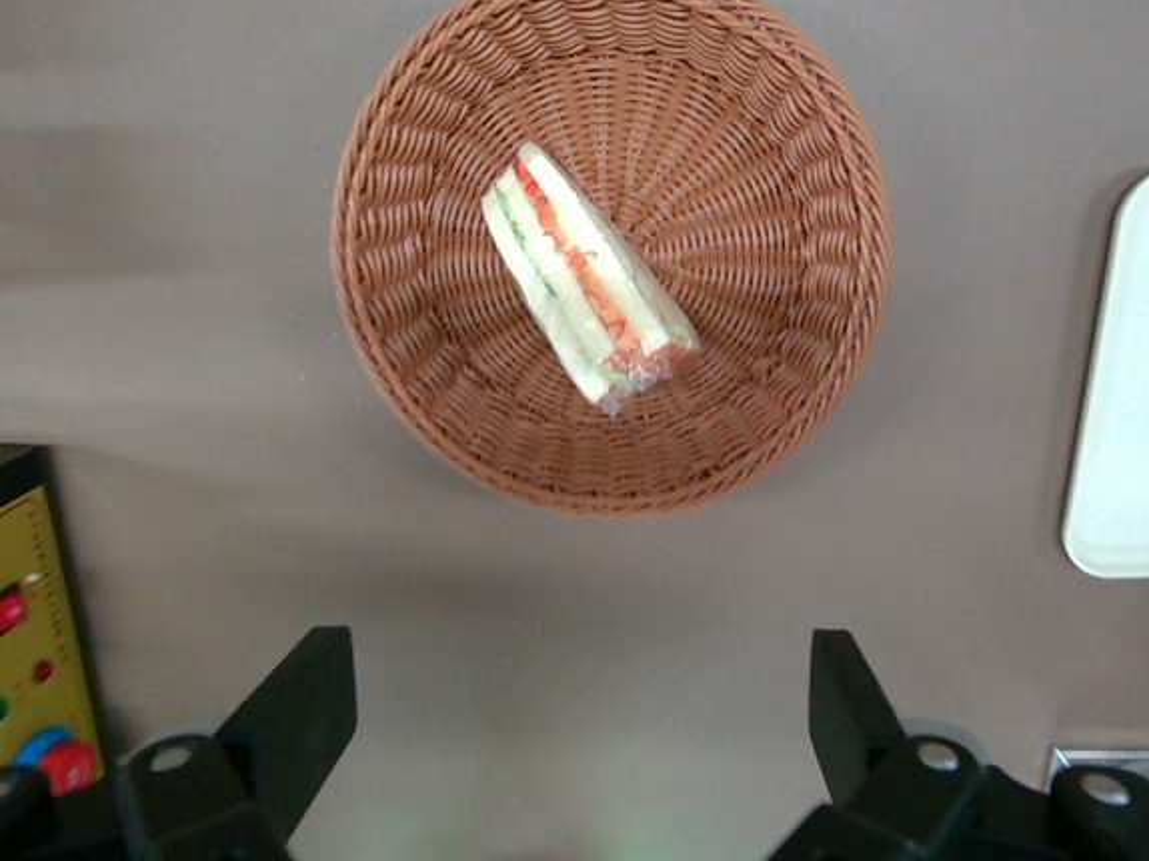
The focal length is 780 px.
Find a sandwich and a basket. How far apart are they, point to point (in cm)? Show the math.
Sandwich: pixel (585, 301), depth ~ 36.1 cm
Basket: pixel (403, 141), depth ~ 40.4 cm
Gap across the image ~ 13.3 cm
Depth gap = 40.4 - 36.1 = 4.3 cm
Distance = sqrt(gap across the image**2 + depth gap**2) = sqrt(13.3**2 + 4.3**2) = 14.0 cm
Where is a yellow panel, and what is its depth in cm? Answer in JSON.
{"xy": [31, 601], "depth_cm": 48.6}
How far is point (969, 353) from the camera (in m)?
0.478
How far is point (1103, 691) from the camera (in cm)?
55.3
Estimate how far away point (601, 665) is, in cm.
54.7
